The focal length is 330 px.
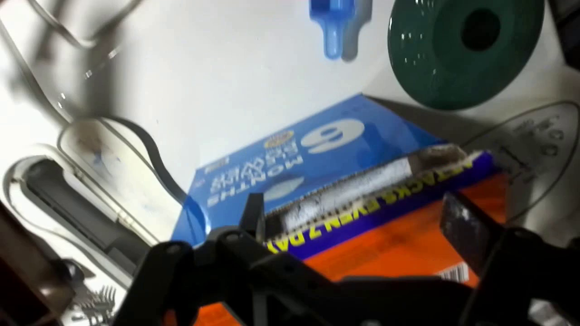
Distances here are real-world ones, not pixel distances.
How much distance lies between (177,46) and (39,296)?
427mm

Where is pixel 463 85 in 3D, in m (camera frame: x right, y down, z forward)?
(0.266, -0.124, 0.516)

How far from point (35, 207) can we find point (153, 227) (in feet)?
0.56

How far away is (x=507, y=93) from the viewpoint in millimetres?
537

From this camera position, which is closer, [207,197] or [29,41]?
[207,197]

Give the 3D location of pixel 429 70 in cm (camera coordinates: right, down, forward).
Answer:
(20.6, -14.3, 50.0)

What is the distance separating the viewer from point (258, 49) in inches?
18.70

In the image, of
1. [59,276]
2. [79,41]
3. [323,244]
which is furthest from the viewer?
[59,276]

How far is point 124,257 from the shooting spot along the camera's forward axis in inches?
23.63

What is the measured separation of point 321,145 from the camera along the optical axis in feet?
1.27

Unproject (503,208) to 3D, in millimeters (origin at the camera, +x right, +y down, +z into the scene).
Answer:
(157, 32, 248)

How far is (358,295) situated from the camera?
0.08 meters

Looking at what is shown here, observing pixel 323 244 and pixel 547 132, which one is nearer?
pixel 323 244

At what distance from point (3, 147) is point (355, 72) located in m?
0.52

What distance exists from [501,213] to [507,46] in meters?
0.38

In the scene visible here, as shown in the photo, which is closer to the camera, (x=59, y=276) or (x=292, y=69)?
(x=292, y=69)

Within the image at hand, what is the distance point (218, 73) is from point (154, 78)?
89 millimetres

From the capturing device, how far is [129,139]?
474 millimetres

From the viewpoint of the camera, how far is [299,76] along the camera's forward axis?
0.49m

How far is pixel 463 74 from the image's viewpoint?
1.667 ft

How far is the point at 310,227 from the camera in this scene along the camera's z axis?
247 mm

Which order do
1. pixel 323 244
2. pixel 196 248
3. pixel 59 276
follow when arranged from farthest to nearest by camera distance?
pixel 59 276
pixel 323 244
pixel 196 248

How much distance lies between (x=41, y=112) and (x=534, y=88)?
749 millimetres
